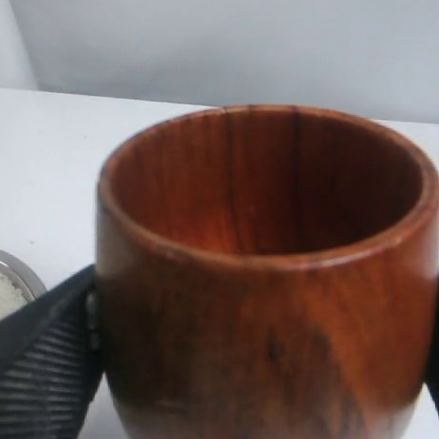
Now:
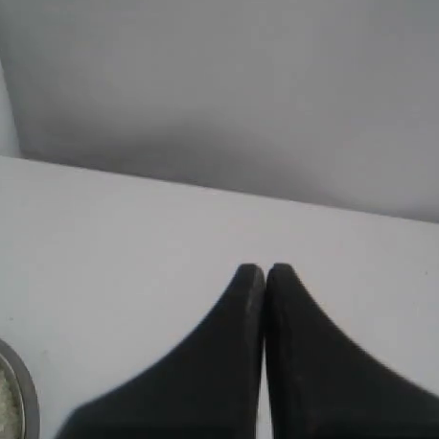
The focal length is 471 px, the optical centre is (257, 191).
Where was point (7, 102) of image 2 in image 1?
[16, 33]
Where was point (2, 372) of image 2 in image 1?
[24, 296]
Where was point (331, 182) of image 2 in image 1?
[370, 92]
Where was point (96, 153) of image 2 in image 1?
[114, 84]
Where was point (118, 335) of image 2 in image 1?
hidden
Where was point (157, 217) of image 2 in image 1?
hidden
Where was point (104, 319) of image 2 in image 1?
hidden
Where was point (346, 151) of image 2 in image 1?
[386, 53]
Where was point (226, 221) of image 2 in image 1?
hidden
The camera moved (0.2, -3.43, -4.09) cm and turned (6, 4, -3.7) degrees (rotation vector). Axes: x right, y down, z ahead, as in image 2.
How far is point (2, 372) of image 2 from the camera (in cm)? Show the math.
In image 1: (24, 296)
Lens distortion: small
With the camera's turn undone = (24, 296) rotated by (-6, -4, 3.7) degrees = (-34, 337)
Parallax in x = -34 − 2 = -36 px
Pixels from centre = -34 − 257 = -291 px
Depth = (focal length × move right − pixels from centre × move ahead) / parallax = (471 × 0.2 − (-291) × (-4.09)) / (-36) = (94.2 − 1190.19) / (-36) = -1095.99 / (-36) = 30.4 cm
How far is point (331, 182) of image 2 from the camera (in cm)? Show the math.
In image 1: (370, 92)
Lens distortion: small
With the camera's turn undone = (370, 92) rotated by (-6, -4, 3.7) degrees = (339, 150)
Parallax in y = 150 − 182 = -32 px
Pixels from centre = 150 − 191 = -41 px
Depth = (focal length × move down − pixels from centre × move ahead) / parallax = (471 × (-3.43) − (-41) × (-4.09)) / (-32) = (-1615.53 − 167.69) / (-32) = -1783.22 / (-32) = 55.7 cm
